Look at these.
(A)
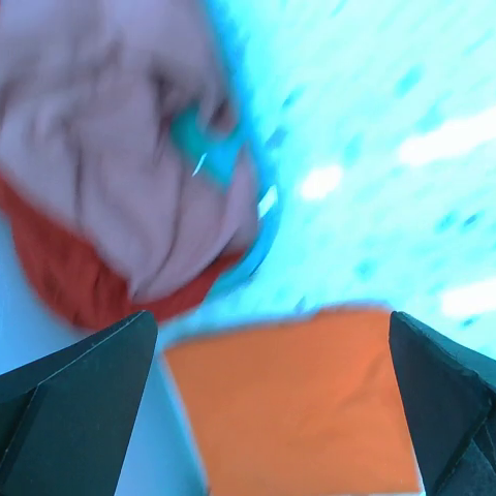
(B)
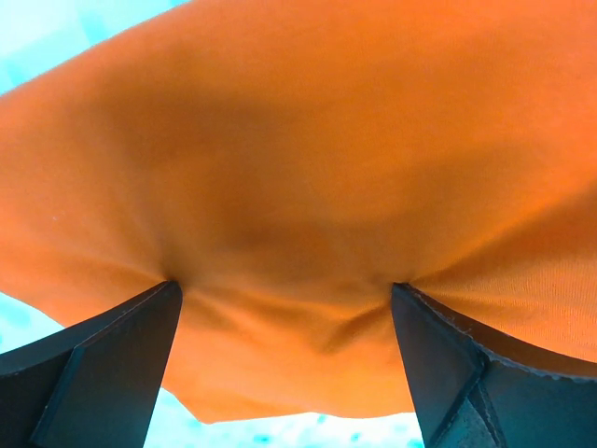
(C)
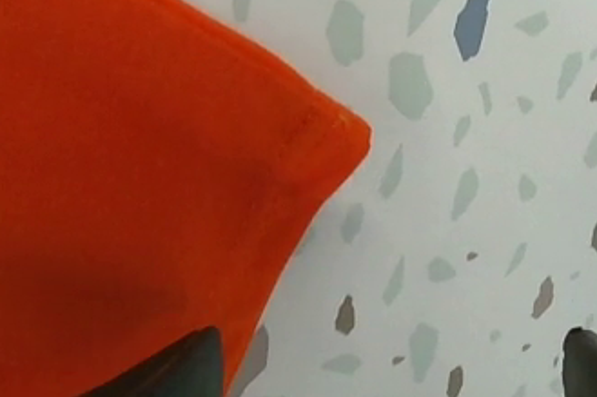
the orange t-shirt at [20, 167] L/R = left
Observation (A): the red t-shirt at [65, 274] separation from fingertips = 284 millimetres
